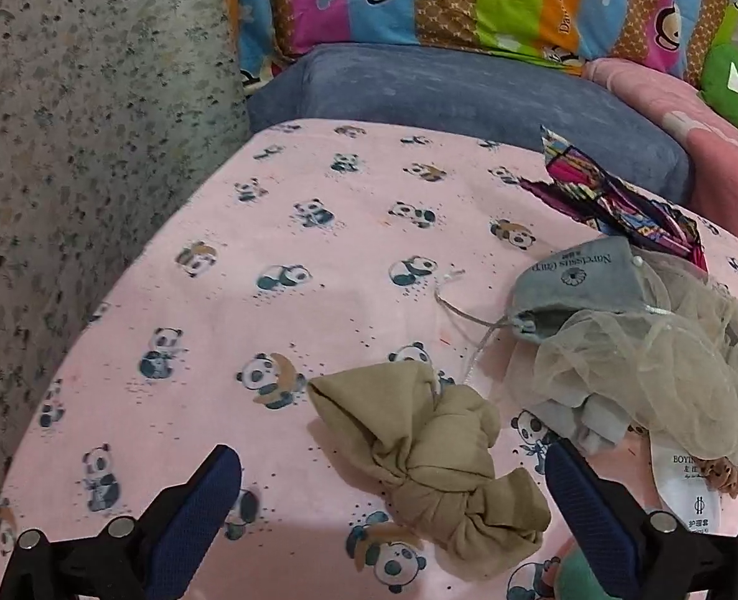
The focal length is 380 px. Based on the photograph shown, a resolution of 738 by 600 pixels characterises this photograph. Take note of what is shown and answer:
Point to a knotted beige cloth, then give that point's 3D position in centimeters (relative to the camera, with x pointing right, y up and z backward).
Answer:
(439, 465), at (2.5, -5.9, -12.7)

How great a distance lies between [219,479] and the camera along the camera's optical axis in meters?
0.089

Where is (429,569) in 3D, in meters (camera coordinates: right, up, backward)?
(0.024, -0.112, -0.129)

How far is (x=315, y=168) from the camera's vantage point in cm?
33.1

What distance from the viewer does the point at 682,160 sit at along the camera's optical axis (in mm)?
524

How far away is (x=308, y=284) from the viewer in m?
0.234

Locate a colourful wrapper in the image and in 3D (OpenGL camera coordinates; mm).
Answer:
(613, 203), at (145, 61, -191)

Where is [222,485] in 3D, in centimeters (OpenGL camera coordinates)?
(-4.1, -4.9, -9.0)

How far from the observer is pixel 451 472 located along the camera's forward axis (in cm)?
12.6

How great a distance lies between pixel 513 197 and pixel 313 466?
0.264m

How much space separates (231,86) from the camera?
57.3cm

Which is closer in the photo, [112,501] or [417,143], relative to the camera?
[112,501]

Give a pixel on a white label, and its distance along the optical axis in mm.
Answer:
(691, 490), 128 mm

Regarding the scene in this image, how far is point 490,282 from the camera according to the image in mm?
235

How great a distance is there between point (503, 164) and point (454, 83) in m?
0.264

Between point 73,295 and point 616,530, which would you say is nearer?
point 616,530

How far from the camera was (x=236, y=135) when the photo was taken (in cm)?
64.1

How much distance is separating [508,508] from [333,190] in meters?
0.263

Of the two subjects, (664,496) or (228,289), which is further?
(228,289)

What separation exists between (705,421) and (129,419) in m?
0.278

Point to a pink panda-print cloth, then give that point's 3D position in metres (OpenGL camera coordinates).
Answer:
(277, 278), at (-0.057, 0.014, -0.237)
